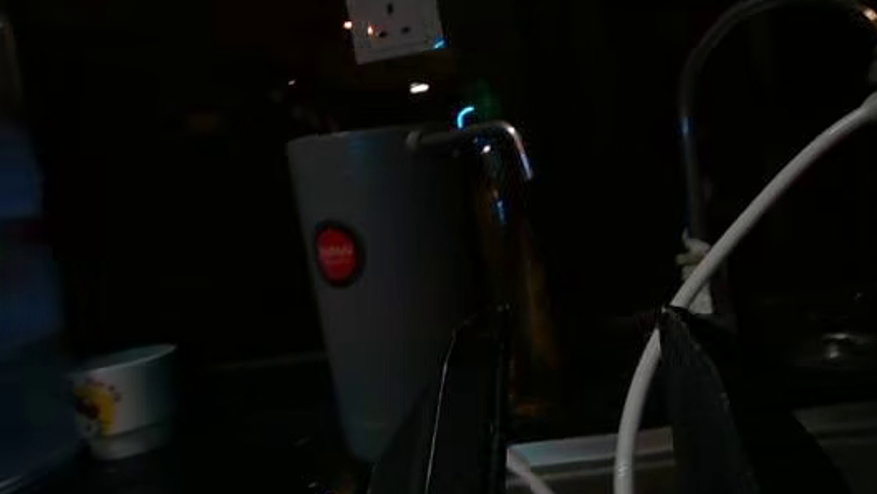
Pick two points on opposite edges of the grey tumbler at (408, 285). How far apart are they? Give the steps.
Real size ≈ 11.7 cm
Edge pixels: (319, 302), (472, 273)
Apparent size = √((472 - 319)² + (302 - 273)²) = 156 px
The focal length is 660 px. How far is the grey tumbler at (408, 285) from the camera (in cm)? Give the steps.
Depth = focal length × real size / apparent size = 660 × 11.7 / 156 = 49.5 cm
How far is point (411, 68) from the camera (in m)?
0.604
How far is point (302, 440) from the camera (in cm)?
57.3
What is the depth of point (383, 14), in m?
0.598
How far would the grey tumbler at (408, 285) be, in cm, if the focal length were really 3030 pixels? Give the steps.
Depth = focal length × real size / apparent size = 3030 × 11.7 / 156 = 227.2 cm
